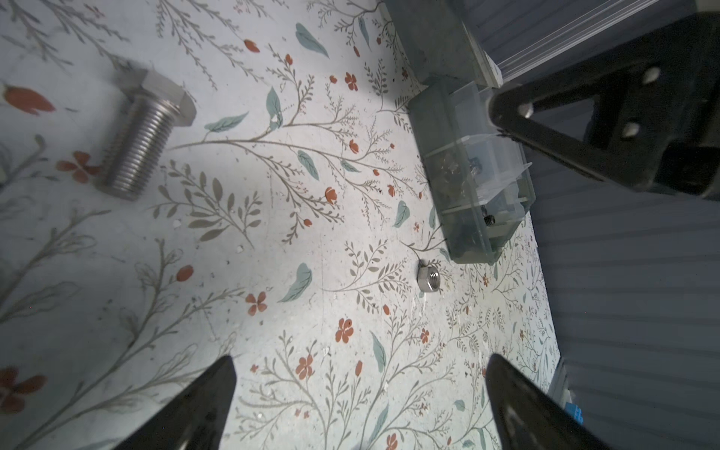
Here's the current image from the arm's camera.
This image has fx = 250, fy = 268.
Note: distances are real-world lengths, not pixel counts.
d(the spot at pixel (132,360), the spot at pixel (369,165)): 19.5 cm.
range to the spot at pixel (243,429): 12.8 cm.
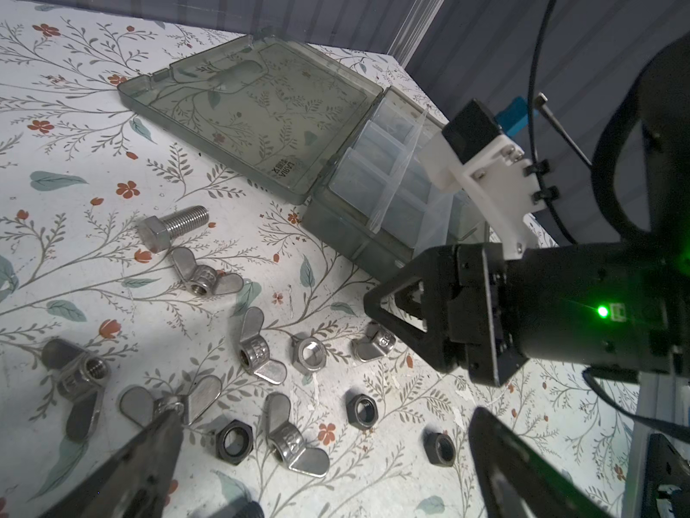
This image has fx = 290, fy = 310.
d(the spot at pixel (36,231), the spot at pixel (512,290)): 30.1 cm.
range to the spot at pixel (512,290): 16.5 cm.
